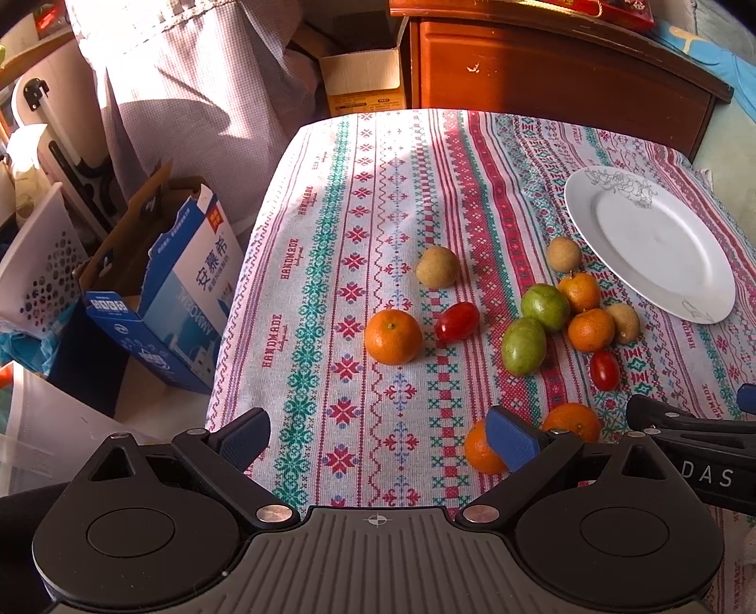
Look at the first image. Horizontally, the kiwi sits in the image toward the right.
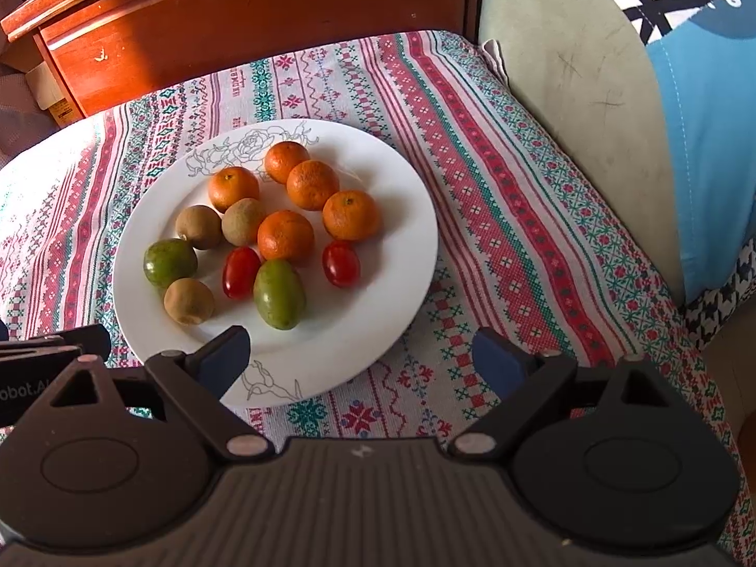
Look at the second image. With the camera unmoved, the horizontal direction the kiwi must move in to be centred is right.
